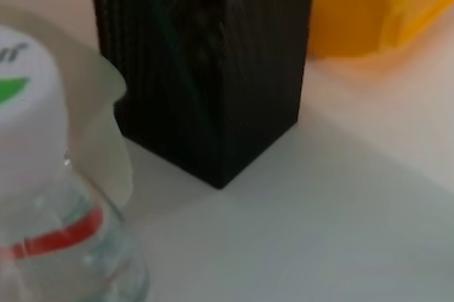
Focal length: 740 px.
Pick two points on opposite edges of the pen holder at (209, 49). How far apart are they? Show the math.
Physical size ≈ 8.7 cm
Edges: (118, 69), (304, 69)
Apparent size = 304 - 118 = 186 px
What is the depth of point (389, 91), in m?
0.428
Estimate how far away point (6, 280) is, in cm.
14.9
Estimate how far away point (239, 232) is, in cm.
34.0
